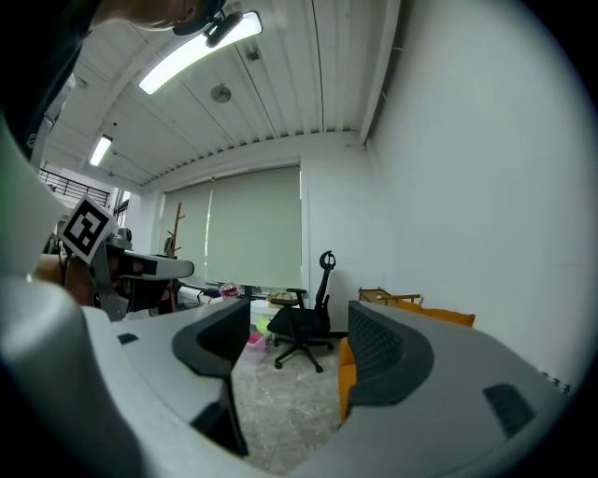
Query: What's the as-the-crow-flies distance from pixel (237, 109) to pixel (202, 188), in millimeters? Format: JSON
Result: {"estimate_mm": 1815}
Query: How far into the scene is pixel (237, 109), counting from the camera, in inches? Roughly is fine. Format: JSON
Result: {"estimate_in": 57}
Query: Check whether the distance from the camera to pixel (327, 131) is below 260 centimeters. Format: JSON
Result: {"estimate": true}
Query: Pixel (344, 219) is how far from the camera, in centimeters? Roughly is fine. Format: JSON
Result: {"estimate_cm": 177}
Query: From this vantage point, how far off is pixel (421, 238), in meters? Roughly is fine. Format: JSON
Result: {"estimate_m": 0.92}
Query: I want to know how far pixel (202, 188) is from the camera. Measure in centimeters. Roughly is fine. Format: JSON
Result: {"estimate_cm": 257}
